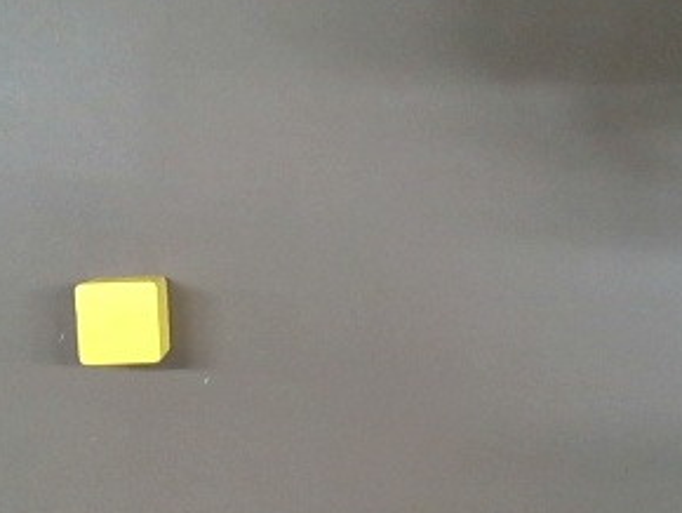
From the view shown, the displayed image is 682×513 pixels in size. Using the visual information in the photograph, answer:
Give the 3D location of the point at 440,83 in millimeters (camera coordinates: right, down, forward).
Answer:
(61, -108, 588)

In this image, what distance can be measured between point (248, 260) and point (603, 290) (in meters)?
0.23

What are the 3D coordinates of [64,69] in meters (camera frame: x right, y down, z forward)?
(-0.176, -0.118, 0.572)

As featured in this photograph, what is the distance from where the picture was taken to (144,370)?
1.921 feet

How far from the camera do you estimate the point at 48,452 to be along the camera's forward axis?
58.4 centimetres

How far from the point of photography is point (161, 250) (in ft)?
1.91

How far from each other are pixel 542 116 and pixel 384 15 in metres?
0.12

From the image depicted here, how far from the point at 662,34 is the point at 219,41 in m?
0.28

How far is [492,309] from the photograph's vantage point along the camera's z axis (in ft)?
1.96

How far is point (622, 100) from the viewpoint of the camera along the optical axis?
59.6 centimetres

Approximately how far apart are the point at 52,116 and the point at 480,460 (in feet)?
1.17

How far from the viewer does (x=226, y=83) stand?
1.899 ft

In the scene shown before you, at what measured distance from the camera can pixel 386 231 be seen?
59.1cm

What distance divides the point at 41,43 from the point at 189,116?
104mm

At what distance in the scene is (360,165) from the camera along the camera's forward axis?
587 mm

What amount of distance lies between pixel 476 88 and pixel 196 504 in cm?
32.5

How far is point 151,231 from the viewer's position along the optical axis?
58.1 centimetres

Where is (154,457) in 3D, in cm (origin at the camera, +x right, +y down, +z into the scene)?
(-12.4, 13.3, 58.9)
